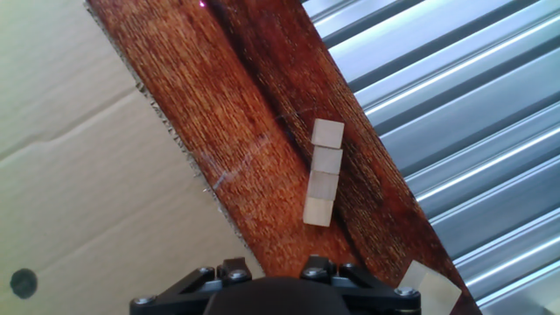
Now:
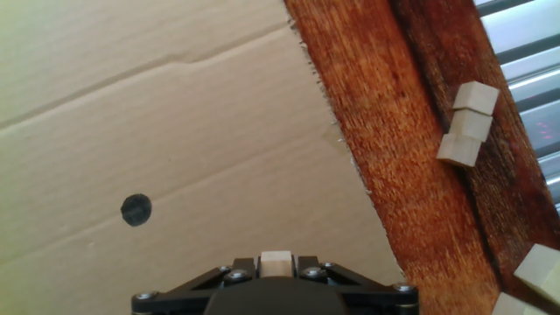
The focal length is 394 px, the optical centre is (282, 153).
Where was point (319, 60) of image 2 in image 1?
[177, 116]
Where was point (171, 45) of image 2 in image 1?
[28, 126]
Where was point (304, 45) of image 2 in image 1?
[156, 106]
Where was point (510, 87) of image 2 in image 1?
[367, 112]
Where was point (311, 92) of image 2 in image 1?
[170, 149]
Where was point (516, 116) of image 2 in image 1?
[376, 140]
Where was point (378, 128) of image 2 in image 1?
[243, 171]
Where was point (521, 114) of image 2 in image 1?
[381, 137]
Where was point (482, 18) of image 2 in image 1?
[329, 50]
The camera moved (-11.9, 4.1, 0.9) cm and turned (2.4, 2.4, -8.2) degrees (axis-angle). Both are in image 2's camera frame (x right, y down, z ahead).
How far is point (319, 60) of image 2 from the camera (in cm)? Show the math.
Same point in image 1: (177, 116)
Lens distortion: small
Without the rotation = (177, 116) rotated by (-2.4, -2.4, 8.2) degrees = (165, 116)
Disparity in x = 165 − 319 = -154 px
Pixels from centre = 165 − 282 = -117 px
Depth = (focal length × move right − pixels from centre × move ahead) ÷ disparity = (394 × (-11.9) − (-117) × 0.9) ÷ (-154) = (-4688.6 − (-105.3)) ÷ (-154) = -4583.3 ÷ (-154) = 29.8 cm
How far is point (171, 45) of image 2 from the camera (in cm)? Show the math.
Same point in image 1: (28, 126)
Lens distortion: small
Without the rotation = (28, 126) rotated by (-2.4, -2.4, 8.2) degrees = (11, 104)
Disparity in x = 11 − 171 = -160 px
Pixels from centre = 11 − 282 = -271 px
Depth = (focal length × move right − pixels from centre × move ahead) ÷ disparity = (394 × (-11.9) − (-271) × 0.9) ÷ (-160) = (-4688.6 − (-243.9)) ÷ (-160) = -4444.7 ÷ (-160) = 27.8 cm
